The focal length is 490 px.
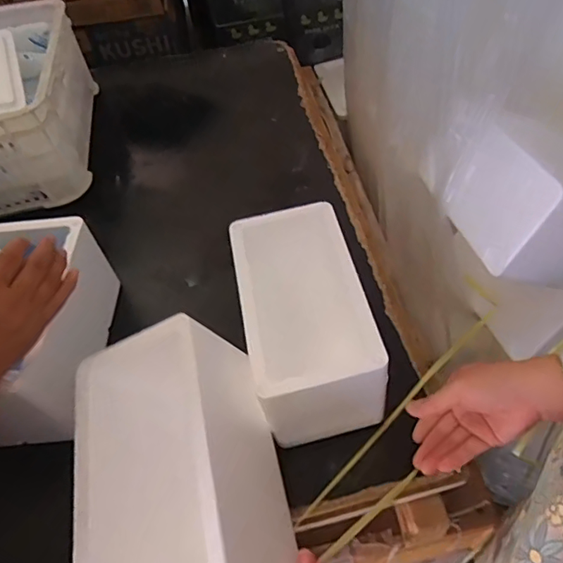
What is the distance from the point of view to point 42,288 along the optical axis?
0.48 metres

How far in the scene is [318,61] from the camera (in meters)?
1.34

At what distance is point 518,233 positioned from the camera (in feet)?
1.63

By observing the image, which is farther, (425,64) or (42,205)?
(42,205)

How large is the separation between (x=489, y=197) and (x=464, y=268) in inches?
6.66

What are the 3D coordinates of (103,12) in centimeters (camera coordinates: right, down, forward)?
(-39.9, -60.7, 106.7)

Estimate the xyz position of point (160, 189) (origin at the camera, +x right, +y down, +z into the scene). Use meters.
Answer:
(-0.200, -0.156, 0.813)

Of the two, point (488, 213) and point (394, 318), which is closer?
point (488, 213)

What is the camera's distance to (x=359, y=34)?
0.91 metres

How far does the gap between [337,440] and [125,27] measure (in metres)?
1.04

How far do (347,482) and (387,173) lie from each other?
41.6 centimetres

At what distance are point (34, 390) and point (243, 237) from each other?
25.3 centimetres

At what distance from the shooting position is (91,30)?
3.662 feet

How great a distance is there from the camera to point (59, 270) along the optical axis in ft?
1.68

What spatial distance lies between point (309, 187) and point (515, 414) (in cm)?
45.8

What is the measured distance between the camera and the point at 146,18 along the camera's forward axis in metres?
1.09

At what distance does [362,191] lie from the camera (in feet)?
3.10

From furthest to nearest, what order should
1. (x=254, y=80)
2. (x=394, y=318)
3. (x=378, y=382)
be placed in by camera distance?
(x=254, y=80) > (x=394, y=318) > (x=378, y=382)

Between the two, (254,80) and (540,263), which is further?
(254,80)

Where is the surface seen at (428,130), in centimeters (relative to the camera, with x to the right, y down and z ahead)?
(19.2, -19.7, 60.7)

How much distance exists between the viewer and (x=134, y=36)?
1.14 m

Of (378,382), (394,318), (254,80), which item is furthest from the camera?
(254,80)

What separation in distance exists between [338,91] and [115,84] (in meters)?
0.56
